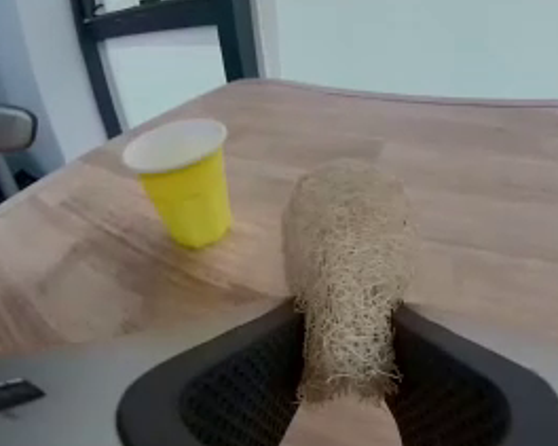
Prompt: How far apart, point to point, are the surface at (552, 197) and the tan loofah scrubber at (349, 254)? Reply in plain English.
Response: Straight-line distance, the surface at (552, 197) to the tan loofah scrubber at (349, 254): 22.4 centimetres.

Prompt: So how far is the surface at (525, 269) from the surface at (400, 174)? Answer in a sentence.
Response: The segment joining the surface at (525, 269) and the surface at (400, 174) has a length of 13.8 centimetres.

Prompt: Tell me how far into the scene the tan loofah scrubber at (349, 254) sits, measured from the camera. Answer in a sentence.
Response: From where the picture was taken, the tan loofah scrubber at (349, 254) is about 10.4 centimetres away.

Prompt: What's the distance from my viewpoint to the surface at (554, 153)? Answer in a sentence.
Response: From the lens, the surface at (554, 153) is about 24.5 centimetres away.

Prompt: Which is nearer to the camera, would you say: the surface at (525, 269) or the surface at (552, 197)? Answer in a sentence.
Response: Between the surface at (552, 197) and the surface at (525, 269), the nearer to the camera turns out to be the surface at (525, 269).

Prompt: is the camera less than 4 centimetres away from the surface at (385, 364)
Response: no

Prompt: closer one? the surface at (444, 280) / the surface at (499, 182)
Answer in a sentence.
Response: Measured from the camera, the closer of the surface at (444, 280) and the surface at (499, 182) is the surface at (444, 280).

Prompt: Could you work out the distance between the surface at (554, 153) and the surface at (385, 364)? Answer in a sentence.
Response: The distance of the surface at (554, 153) from the surface at (385, 364) is about 31.3 centimetres.

